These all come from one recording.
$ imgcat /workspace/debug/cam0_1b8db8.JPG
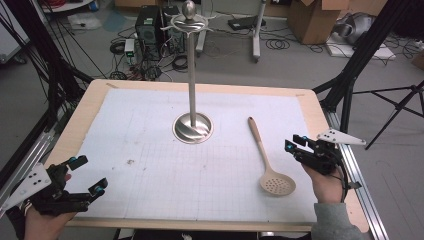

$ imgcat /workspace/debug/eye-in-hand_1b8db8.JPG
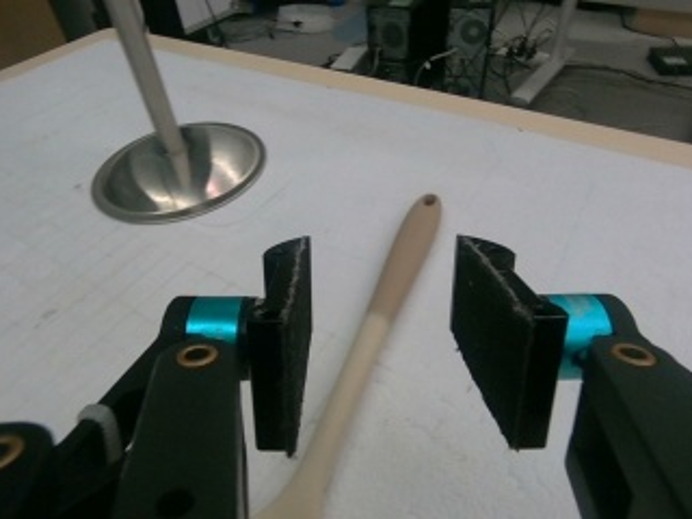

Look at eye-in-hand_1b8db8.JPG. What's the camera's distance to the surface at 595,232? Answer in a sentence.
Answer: The camera depth at the surface at 595,232 is 29.7 cm.
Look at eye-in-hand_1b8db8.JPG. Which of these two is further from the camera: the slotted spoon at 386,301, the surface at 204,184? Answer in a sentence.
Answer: Ranking the slotted spoon at 386,301 and the surface at 204,184 by depth, the farther comes out as the surface at 204,184.
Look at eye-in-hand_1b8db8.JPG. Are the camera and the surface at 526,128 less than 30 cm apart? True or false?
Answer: False
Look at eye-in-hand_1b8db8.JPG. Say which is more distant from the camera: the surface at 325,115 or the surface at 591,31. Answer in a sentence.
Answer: Given the surface at 325,115 and the surface at 591,31, the farther one from the lens is the surface at 591,31.
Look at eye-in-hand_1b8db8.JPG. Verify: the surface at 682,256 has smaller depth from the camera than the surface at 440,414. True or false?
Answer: False
